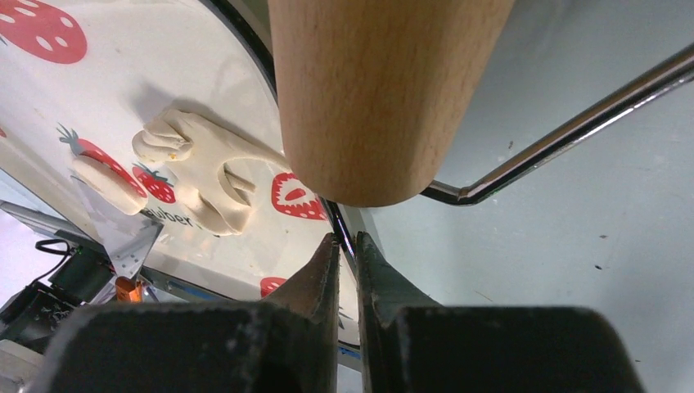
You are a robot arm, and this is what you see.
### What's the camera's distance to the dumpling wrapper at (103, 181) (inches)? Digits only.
9.6

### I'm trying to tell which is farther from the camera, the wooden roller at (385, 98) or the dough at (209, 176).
dough

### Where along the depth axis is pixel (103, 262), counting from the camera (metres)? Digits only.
0.507

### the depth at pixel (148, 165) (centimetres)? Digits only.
20.8

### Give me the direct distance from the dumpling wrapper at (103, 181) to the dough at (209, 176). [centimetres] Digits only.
13.5

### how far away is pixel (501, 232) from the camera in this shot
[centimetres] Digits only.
12.5

